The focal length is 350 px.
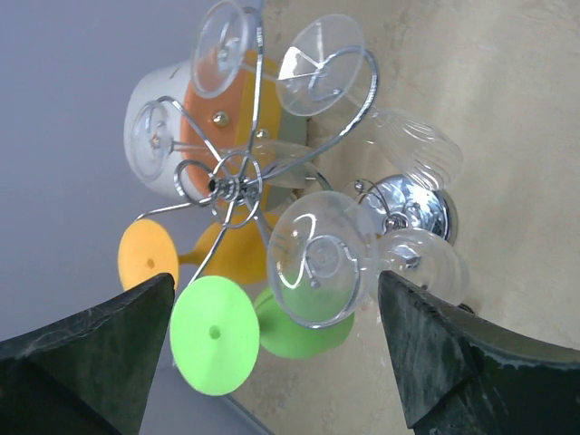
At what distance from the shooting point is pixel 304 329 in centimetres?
29.4

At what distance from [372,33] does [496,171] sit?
304 millimetres

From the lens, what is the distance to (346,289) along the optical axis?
0.18m

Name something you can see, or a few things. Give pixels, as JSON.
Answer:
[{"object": "silver scroll-armed wire rack", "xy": [227, 186]}, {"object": "clear stemmed wine glass", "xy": [322, 258]}]

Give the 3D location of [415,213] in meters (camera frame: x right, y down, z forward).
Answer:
(0.165, -0.010, 0.479)

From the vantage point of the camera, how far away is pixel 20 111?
1.687ft

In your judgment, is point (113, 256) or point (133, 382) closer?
point (133, 382)

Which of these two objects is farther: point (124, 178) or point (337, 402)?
point (124, 178)

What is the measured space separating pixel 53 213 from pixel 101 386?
0.60m

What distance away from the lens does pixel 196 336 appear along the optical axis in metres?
0.24

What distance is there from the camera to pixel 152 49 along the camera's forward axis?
2.058ft

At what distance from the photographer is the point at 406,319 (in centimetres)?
11.4

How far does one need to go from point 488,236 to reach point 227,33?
378 mm

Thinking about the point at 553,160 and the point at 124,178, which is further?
the point at 124,178

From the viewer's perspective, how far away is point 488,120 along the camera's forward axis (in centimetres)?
45.0

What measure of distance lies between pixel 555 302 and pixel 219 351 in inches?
14.89

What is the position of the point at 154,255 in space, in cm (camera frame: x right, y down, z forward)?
(-11.4, 2.8, 28.5)

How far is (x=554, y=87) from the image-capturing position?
0.41 meters
